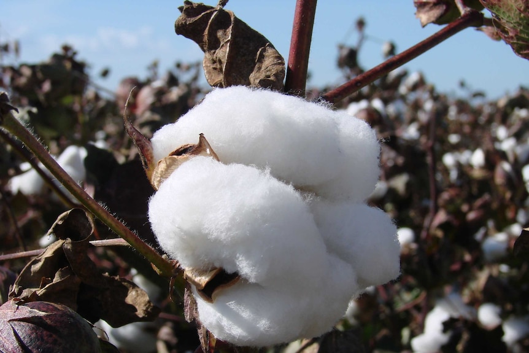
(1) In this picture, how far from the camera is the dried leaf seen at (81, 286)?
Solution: 10.9 in
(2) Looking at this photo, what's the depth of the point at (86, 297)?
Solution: 10.9 in
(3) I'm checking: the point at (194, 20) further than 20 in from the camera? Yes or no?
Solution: no
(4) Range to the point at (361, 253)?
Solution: 9.8 in
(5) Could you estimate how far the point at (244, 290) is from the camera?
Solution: 9.3 in
